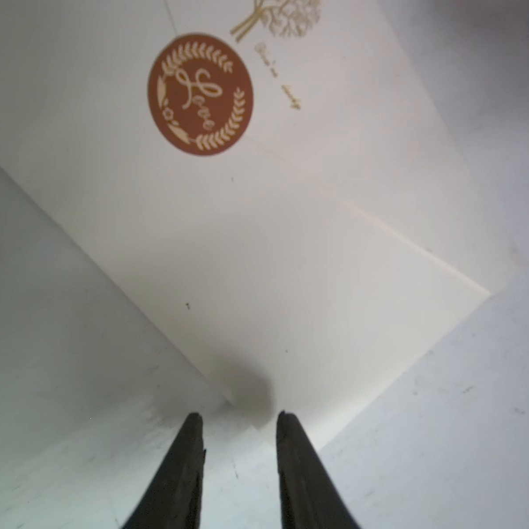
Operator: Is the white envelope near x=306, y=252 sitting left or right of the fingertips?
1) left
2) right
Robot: 2
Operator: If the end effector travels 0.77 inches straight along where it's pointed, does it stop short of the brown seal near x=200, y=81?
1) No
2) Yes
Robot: 2
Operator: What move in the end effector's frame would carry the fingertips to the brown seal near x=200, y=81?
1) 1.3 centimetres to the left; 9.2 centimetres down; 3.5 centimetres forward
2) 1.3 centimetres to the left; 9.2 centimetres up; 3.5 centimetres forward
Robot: 2
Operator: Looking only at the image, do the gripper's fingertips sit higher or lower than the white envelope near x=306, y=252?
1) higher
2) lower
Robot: 2
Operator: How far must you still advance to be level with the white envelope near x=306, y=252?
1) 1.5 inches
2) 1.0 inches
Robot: 2
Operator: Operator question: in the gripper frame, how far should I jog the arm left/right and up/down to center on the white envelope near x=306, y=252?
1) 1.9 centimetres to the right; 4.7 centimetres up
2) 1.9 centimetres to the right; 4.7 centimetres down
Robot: 1
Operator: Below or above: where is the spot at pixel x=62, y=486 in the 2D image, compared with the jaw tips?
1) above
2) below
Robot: 2
